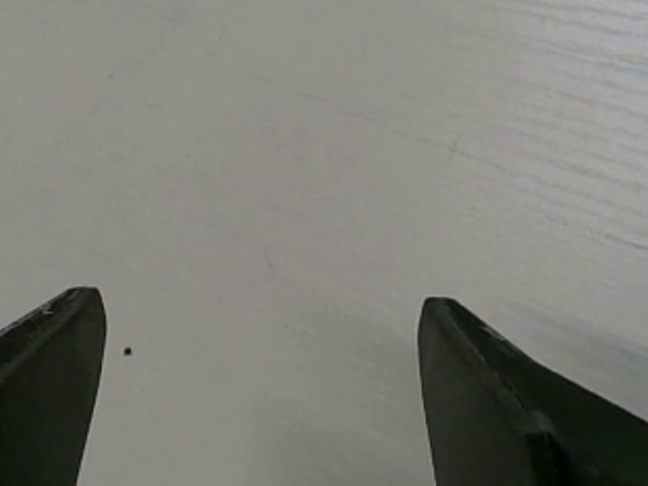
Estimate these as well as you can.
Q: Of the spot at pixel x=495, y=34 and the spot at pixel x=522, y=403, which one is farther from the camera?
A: The spot at pixel x=495, y=34 is further.
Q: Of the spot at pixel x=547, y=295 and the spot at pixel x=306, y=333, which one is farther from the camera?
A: The spot at pixel x=306, y=333 is further.
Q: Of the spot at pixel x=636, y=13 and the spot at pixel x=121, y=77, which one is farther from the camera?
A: The spot at pixel x=121, y=77 is further.
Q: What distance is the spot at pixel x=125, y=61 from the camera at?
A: That's 28.4 cm.
